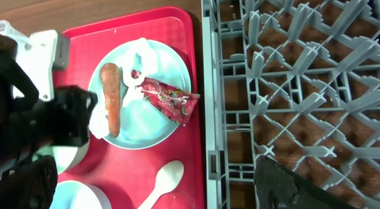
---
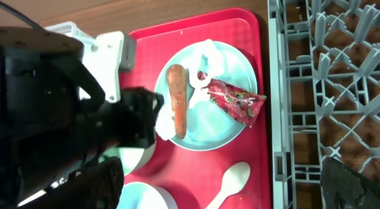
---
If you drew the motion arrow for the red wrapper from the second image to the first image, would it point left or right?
left
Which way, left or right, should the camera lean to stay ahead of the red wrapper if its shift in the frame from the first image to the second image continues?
right
